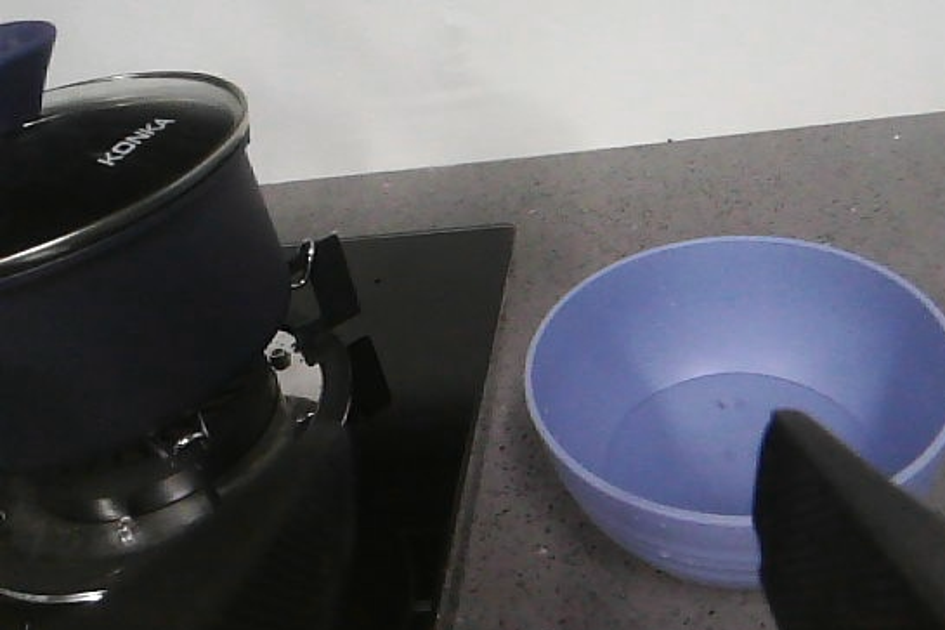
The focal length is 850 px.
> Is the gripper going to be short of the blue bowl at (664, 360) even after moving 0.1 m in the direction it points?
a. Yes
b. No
a.
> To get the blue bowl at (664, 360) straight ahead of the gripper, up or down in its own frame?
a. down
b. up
a.
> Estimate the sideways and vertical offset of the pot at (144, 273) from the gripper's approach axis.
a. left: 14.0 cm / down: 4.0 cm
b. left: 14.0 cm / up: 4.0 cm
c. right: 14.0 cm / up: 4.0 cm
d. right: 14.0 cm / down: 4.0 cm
a.
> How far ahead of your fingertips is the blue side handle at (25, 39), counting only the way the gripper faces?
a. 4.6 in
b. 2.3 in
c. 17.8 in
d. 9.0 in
d.
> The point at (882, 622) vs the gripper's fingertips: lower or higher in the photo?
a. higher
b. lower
b.
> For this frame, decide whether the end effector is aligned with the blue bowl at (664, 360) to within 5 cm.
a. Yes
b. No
b.
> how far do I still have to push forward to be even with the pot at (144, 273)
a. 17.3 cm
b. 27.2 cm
a.
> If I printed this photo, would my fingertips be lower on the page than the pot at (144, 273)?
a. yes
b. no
a.
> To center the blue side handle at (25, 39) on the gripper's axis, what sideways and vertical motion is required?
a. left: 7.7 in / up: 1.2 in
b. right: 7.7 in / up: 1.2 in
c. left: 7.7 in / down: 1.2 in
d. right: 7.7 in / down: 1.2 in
a.
